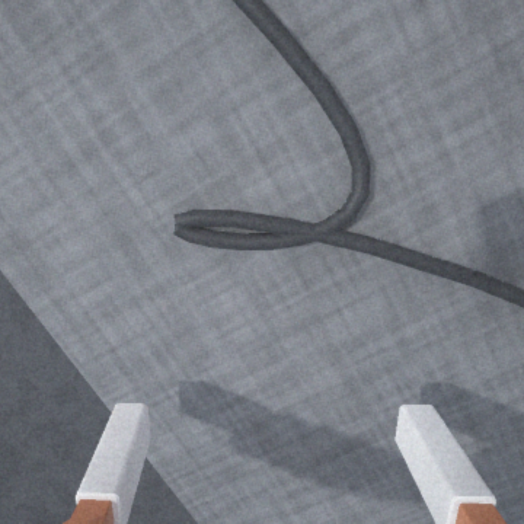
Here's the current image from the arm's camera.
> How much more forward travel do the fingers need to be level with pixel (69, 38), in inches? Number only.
1.0
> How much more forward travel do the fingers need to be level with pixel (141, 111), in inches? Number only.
0.9
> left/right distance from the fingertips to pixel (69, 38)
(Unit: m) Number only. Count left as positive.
0.061
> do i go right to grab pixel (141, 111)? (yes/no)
no
